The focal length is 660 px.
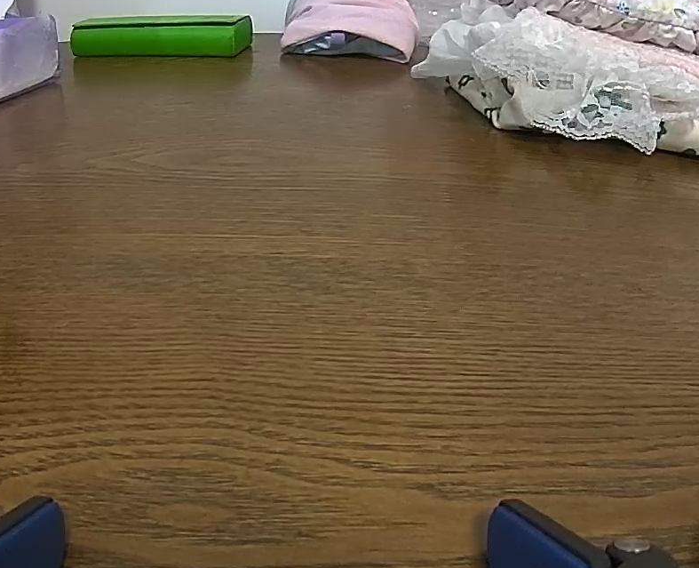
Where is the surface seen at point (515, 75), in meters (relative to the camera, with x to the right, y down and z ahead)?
(0.101, -0.125, 0.376)

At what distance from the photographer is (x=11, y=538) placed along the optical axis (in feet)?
0.341

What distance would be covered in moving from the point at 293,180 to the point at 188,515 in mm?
199

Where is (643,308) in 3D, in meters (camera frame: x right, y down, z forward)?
(0.120, 0.008, 0.251)

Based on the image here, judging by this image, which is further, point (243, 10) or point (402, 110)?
point (243, 10)

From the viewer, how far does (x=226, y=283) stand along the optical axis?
243 mm

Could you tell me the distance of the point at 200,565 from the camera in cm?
14.3

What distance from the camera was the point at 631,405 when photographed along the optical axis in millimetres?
201

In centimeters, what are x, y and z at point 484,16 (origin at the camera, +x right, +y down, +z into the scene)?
(8.8, -16.9, 39.1)

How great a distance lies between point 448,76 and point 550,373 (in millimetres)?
302

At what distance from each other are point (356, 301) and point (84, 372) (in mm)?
98

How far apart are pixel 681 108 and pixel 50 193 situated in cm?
38.0

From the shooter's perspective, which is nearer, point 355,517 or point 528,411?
point 355,517

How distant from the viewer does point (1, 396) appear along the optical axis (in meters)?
0.184

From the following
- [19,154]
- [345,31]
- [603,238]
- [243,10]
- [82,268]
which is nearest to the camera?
[82,268]

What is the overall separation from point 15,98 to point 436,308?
1.227 feet

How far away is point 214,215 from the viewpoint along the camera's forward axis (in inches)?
11.35

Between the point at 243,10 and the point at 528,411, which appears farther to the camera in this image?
the point at 243,10

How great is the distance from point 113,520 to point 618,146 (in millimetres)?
384

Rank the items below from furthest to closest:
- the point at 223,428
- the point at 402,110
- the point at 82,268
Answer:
the point at 402,110 > the point at 82,268 > the point at 223,428

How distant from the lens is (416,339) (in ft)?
0.729

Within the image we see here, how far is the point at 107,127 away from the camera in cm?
38.0

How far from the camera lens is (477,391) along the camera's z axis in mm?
202
